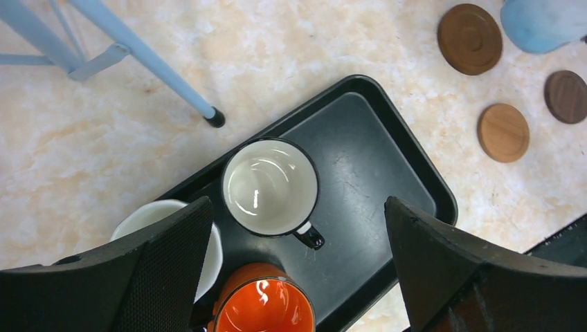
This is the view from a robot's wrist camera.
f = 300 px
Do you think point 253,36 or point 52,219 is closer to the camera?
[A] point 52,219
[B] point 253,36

[A]

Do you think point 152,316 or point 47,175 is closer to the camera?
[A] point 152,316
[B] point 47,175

[A]

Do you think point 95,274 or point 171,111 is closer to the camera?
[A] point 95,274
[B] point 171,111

[A]

